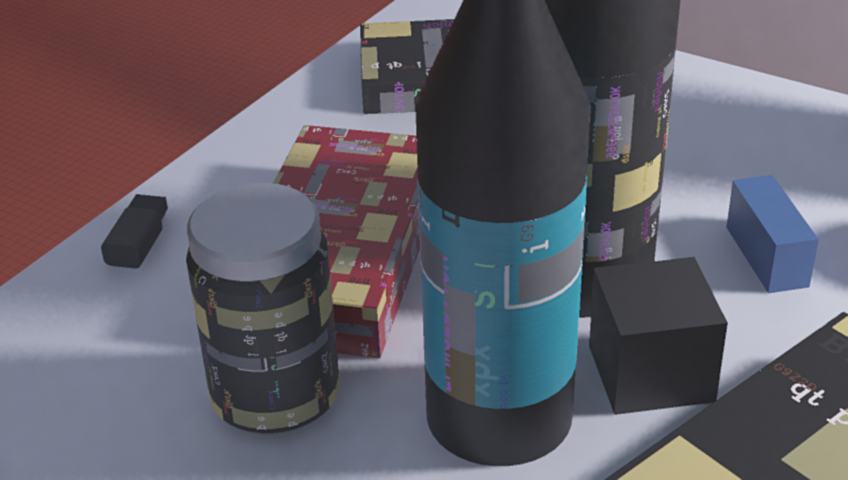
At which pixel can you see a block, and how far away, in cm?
(771, 234), 74.3 cm

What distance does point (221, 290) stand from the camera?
0.62 m

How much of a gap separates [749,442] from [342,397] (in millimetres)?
211

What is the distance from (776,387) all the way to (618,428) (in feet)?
0.27

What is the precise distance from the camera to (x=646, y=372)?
0.67 m

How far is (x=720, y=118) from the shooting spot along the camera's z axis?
90.7 centimetres

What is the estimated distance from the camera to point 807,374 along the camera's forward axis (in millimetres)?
653

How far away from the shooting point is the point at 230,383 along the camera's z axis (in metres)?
0.65

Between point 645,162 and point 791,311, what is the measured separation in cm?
13.2

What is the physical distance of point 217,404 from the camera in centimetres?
67.5

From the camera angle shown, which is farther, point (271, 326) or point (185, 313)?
point (185, 313)

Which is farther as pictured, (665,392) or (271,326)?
(665,392)

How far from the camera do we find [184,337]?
2.426 ft

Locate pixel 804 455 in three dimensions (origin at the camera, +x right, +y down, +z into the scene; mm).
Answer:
(176, 100, 610)

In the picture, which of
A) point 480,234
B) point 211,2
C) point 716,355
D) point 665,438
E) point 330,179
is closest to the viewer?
point 480,234

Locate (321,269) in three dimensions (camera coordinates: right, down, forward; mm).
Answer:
(-49, 14, 633)

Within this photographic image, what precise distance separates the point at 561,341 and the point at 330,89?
15.35 inches

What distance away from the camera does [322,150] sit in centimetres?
82.1
